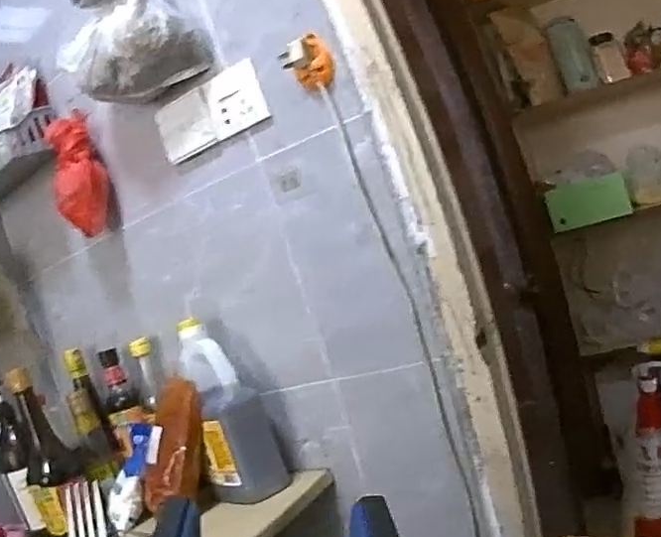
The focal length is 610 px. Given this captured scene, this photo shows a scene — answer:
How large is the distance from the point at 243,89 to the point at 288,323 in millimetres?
310

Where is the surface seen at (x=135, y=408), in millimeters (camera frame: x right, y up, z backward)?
(-299, -212, -886)

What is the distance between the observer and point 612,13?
170.5 cm

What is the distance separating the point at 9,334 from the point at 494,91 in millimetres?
1499

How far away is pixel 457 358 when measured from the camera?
709 millimetres

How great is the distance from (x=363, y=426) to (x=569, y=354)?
1.247 meters

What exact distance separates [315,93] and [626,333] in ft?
4.753

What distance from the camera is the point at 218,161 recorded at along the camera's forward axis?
2.635 ft

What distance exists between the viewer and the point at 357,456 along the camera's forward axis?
77.6 centimetres

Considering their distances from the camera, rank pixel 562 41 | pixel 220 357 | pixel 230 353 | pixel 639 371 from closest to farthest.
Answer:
pixel 220 357 → pixel 230 353 → pixel 639 371 → pixel 562 41

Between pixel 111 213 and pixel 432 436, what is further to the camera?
pixel 111 213

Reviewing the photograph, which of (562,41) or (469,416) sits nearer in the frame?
(469,416)

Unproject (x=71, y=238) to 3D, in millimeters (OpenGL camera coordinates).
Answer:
(-429, 59, -960)

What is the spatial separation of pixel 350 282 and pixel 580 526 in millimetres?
1033

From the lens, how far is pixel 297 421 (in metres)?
0.813

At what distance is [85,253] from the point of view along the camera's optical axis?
3.115 feet

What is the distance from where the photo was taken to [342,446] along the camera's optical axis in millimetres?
784

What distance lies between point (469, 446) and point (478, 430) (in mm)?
22

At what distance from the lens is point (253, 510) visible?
0.723 meters

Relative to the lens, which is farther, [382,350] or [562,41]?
[562,41]

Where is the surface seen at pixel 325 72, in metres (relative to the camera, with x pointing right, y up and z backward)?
(-0.003, 0.234, -0.704)

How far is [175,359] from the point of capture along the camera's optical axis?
2.938ft

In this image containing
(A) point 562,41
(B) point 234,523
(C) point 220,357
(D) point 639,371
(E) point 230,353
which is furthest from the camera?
(A) point 562,41
